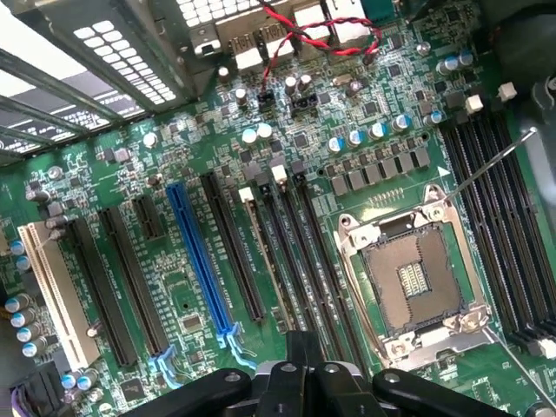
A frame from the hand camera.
Operator: Next, the distance between the bare processor socket @ column 412, row 283 and point column 41, row 84.
(A) 400 mm
(B) 213 mm
Robot: B
Operator: Next, the distance between point column 375, row 37 and point column 27, row 201.
(A) 227 mm
(B) 115 mm
Robot: A
Operator: Next, the distance between point column 87, row 305 and point column 377, row 301.
(A) 176 mm
(B) 92 mm
Robot: A
